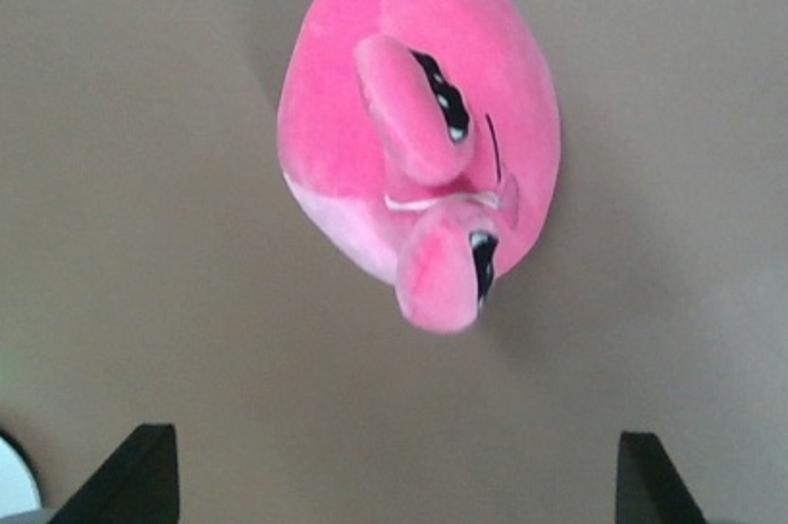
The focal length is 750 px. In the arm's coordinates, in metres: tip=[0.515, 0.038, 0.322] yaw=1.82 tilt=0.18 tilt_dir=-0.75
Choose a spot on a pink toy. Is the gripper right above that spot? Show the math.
Pink toy: pixel (420, 110)
Going straight down, the gripper lands at: (471, 287)
Offset right in the picture ≈ -0.015 m
Offset up in the picture ≈ 0.072 m
Picture right, in the arm's axes = (cos(yaw), sin(yaw)) = (cos(1.82), sin(1.82)) = (-0.247, 0.969)
Picture up, in the arm's axes = (-sin(yaw), cos(yaw)) = (-0.969, -0.247)
Move = offset right × picture right + offset up × picture up = -0.015 × (-0.247, 0.969) + 0.072 × (-0.969, -0.247) = (-0.066, -0.032) m
Goal = tip + move = (0.515, 0.038) + (-0.066, -0.032) = (0.449, 0.006) m
Length of the move = √((-0.066)² + (-0.032)²) = 0.073 m
Lined up (within 0.02 m)? 0.073 ≥ 0.02, so no
